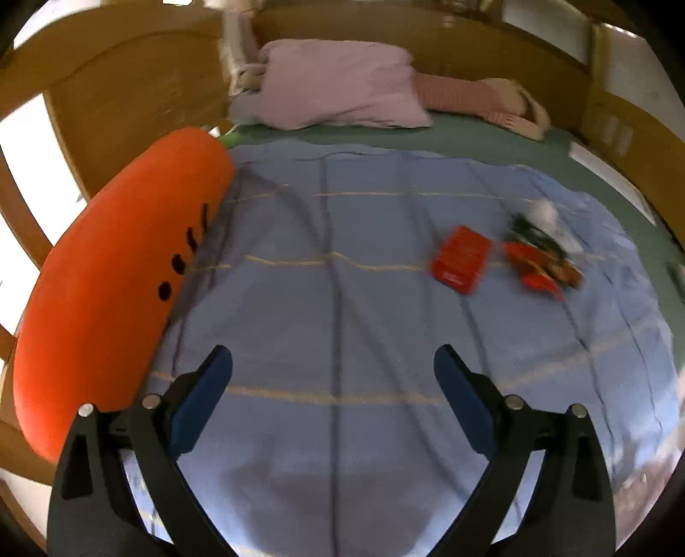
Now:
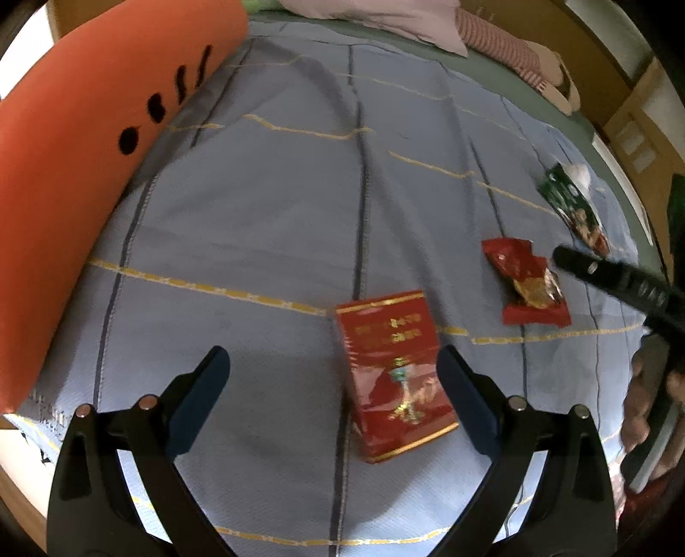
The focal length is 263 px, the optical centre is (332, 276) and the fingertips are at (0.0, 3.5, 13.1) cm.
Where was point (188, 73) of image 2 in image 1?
[195, 231]
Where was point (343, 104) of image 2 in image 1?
[316, 231]
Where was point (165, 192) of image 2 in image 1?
[197, 325]
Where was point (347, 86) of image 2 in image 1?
[319, 211]
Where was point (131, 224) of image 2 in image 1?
[176, 348]
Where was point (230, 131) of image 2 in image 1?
[237, 272]
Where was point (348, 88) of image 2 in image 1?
[320, 213]
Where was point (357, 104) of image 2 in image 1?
[327, 229]
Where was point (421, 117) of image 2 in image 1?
[384, 221]
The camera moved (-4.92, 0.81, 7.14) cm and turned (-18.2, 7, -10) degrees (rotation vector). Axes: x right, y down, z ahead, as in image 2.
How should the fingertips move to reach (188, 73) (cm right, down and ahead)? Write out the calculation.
Match in image 1: (195, 231)
Lens distortion: too large to triangulate
Estimated depth ≈ 14.0 cm
Right of the camera ≈ -11.7 cm
Down from the camera ≈ -16.5 cm
From the fingertips = (right, down, depth) − fingertips = (-11.7, -16.5, 14.0) − (0.0, 3.5, 13.1) = (-11.7, -20.0, 0.9) cm
Would the fingertips close on that exact spot? no
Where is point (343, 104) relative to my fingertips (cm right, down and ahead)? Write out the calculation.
Match in image 1: (316, 231)
Lens distortion: significant, but it mostly cancels in the depth
Without the rotation = (316, 231) rotated by (18.2, -7, 10) degrees = (297, 130)
Parallax in x = 297 − 343 = -46 px
Pixels from centre = 297 − 332 = -35 px
Depth = (focal length × move right − pixels from centre × move ahead) / parallax = (263 × (-4.92) − (-35) × 7.14) / (-46) = (-1293.96 − (-249.9)) / (-46) = -1044.06 / (-46) = 22.7 cm
Right of the camera ≈ 1.1 cm
Down from the camera ≈ -17.5 cm
From the fingertips = (right, down, depth) − fingertips = (1.1, -17.5, 22.7) − (0.0, 3.5, 13.1) = (1.1, -21.0, 9.6) cm
Would the fingertips close on that exact spot? no
